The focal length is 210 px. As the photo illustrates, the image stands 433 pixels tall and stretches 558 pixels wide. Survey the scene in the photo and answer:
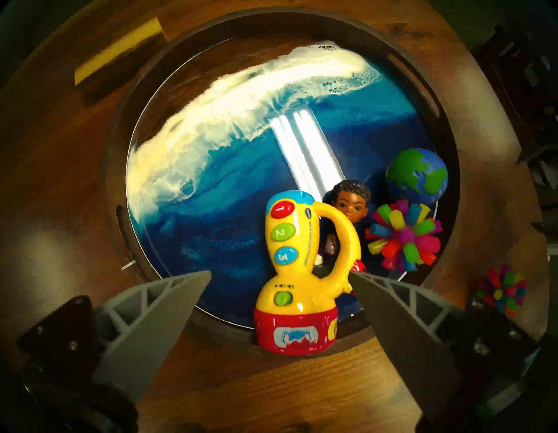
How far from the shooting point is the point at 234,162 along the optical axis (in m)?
0.25

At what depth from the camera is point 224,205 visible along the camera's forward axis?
0.24 m

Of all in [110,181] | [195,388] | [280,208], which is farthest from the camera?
[195,388]

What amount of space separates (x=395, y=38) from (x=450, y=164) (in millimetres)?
238

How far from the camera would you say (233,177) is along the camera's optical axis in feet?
0.81

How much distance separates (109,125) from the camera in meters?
0.22

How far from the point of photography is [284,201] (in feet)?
0.64

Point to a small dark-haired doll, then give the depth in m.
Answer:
(350,202), 0.203 m

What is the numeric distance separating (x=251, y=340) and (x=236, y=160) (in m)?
0.20

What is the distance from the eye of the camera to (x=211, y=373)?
24.0 centimetres

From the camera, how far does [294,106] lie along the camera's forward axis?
0.843 ft

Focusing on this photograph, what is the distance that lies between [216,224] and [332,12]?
0.32m

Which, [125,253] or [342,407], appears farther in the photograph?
[342,407]

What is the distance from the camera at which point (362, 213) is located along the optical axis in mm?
207

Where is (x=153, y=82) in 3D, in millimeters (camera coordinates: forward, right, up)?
(243, -162, 175)

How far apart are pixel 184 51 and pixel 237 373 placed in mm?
420

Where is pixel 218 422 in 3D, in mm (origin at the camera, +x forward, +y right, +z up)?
(233, -79, -273)

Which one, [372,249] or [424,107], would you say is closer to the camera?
[372,249]
